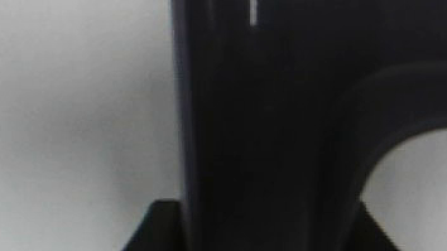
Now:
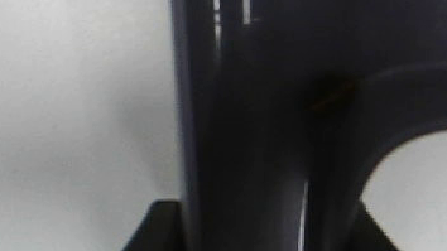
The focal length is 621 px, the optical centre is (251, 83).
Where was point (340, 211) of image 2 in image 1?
on the gripper
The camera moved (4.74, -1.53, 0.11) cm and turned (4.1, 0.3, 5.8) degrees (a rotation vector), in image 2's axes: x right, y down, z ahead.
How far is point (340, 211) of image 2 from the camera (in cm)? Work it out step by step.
In image 1: it moves with the camera, so can't triangulate
Depth by eye ≈ 11.3 cm
